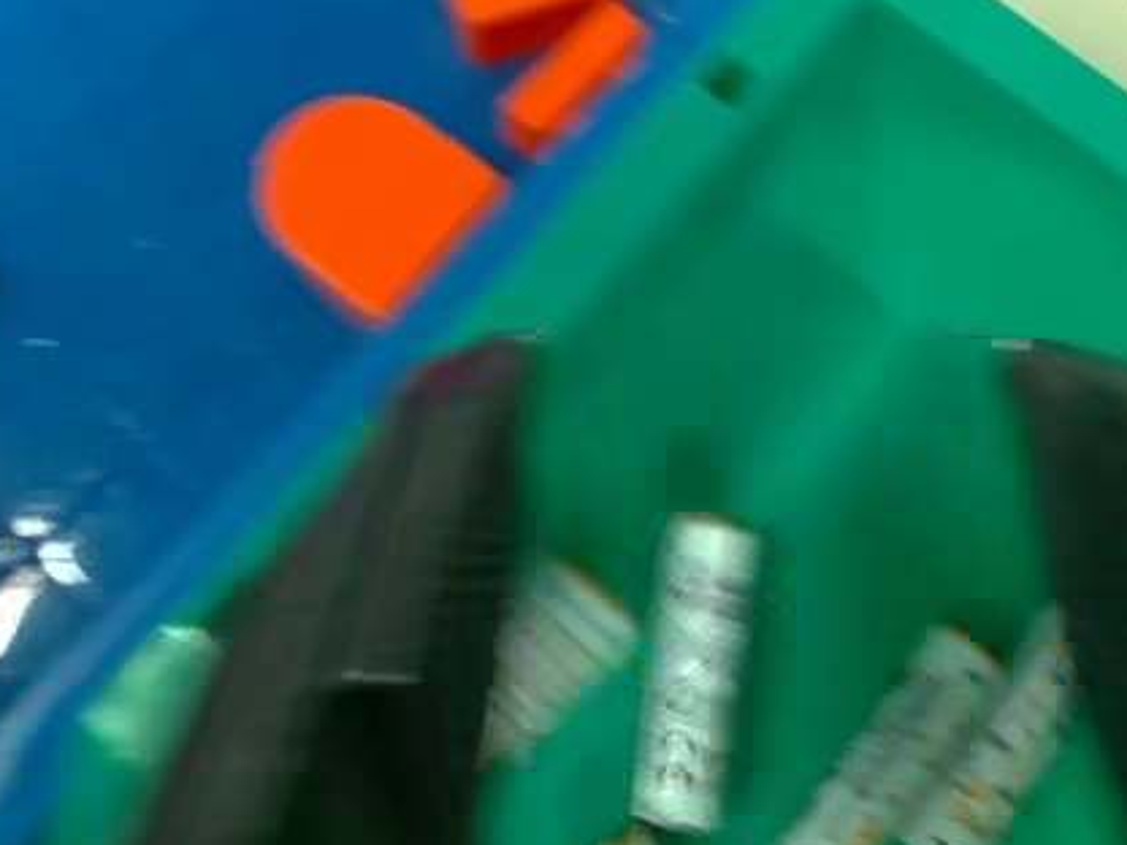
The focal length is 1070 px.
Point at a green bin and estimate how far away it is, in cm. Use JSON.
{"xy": [884, 185], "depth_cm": 16.6}
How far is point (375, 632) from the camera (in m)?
0.064
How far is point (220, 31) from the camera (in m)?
0.213
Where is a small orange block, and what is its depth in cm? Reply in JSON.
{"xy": [367, 193], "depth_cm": 18.4}
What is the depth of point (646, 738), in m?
0.181
